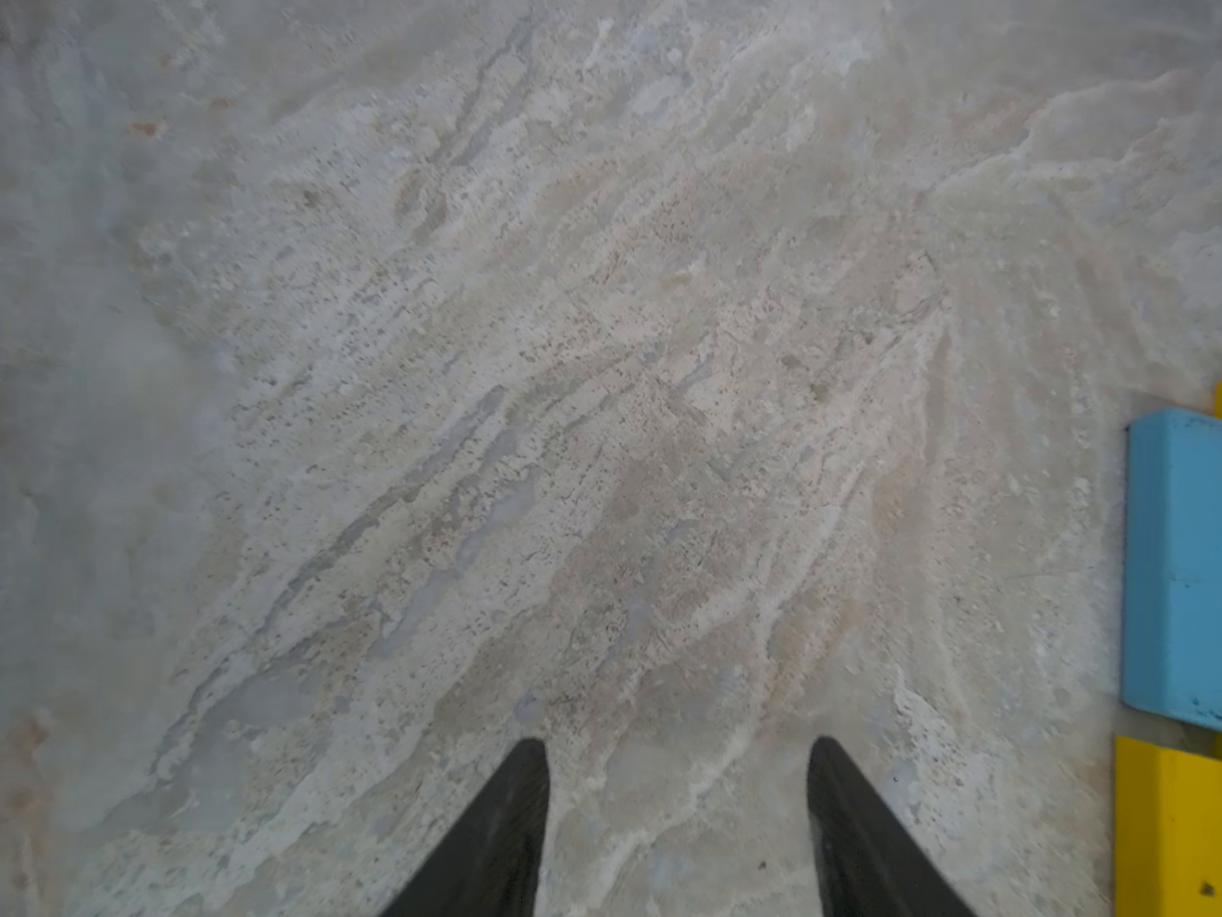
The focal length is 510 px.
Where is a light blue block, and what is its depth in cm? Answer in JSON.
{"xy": [1191, 578], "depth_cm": 15.0}
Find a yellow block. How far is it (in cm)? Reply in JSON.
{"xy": [1191, 851], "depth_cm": 13.3}
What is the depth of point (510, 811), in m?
0.075
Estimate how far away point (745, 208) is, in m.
0.186
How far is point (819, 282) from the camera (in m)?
0.181
